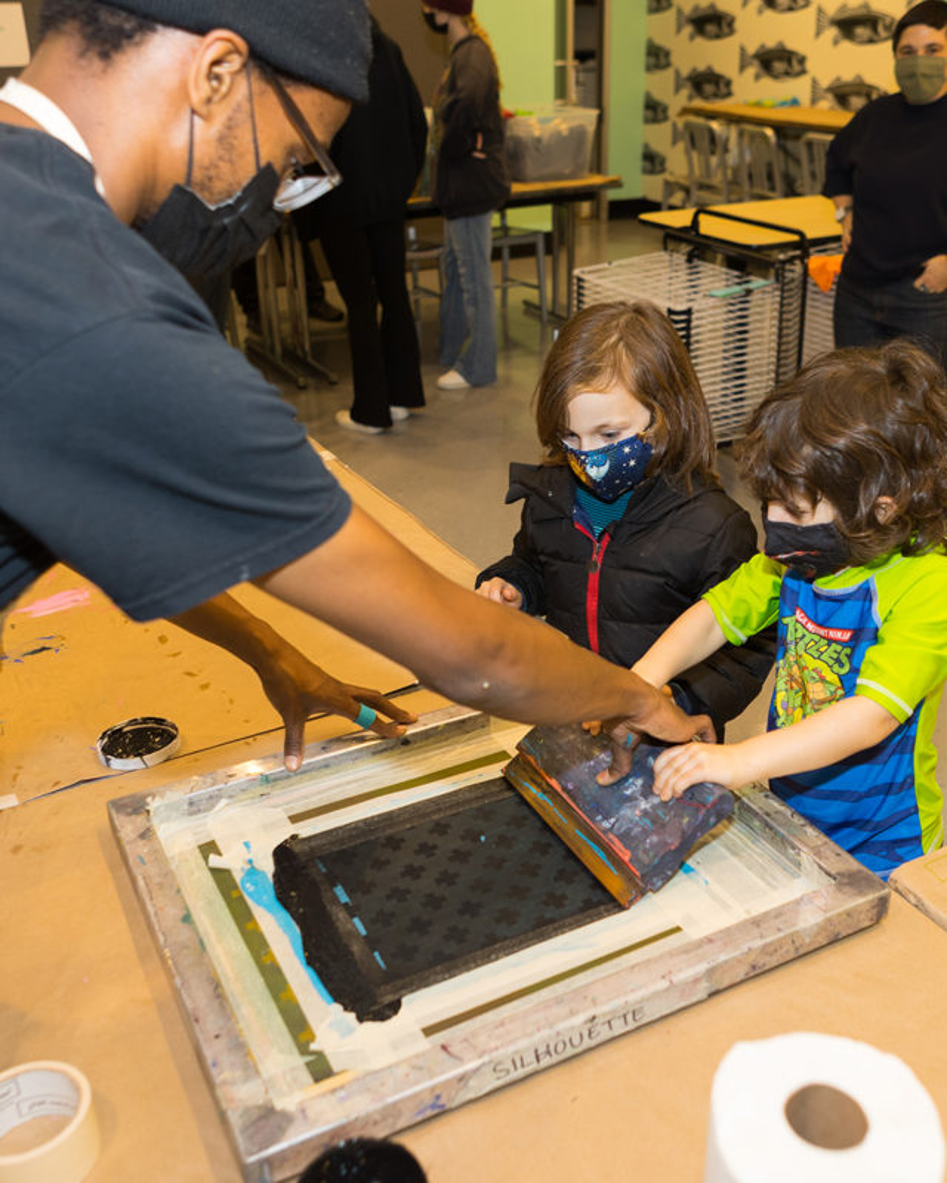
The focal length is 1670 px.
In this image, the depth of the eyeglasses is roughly 5.1 feet.
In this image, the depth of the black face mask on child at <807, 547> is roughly 5.7 feet.
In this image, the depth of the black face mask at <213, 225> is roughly 4.8 feet.
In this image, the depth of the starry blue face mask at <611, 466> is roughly 6.6 feet.
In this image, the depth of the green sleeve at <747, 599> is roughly 6.3 feet.
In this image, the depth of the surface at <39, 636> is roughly 7.2 feet.
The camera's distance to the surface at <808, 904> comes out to 5.0 feet.
